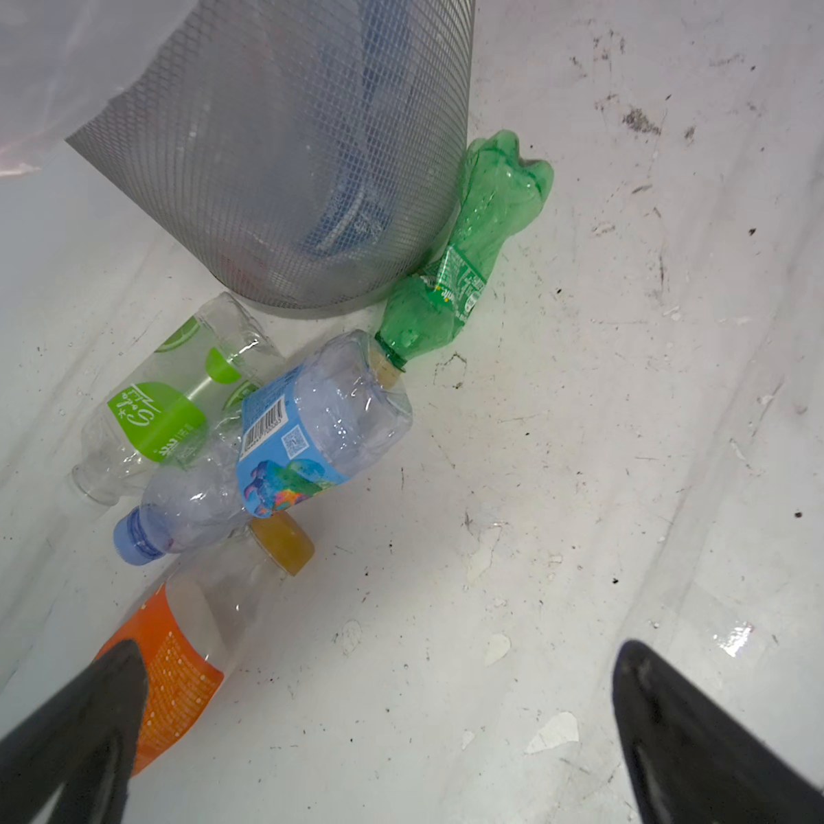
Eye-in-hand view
How wide must the gripper open to fit around the green label at (159,419) in centimeters? Use a full sentence. Answer: Edge to edge, the green label at (159,419) spans 4.0 cm.
What is the distance between the camera and the green-labelled bottle at (502,184) in centimeters? Use a full sentence. Answer: In this image, the depth of the green-labelled bottle at (502,184) is roughly 25.9 cm.
The green label at (159,419) vs the blue label at (283,470), which is nearer the lens? Use a full sentence. Answer: Measured from the camera, the closer of the green label at (159,419) and the blue label at (283,470) is the blue label.
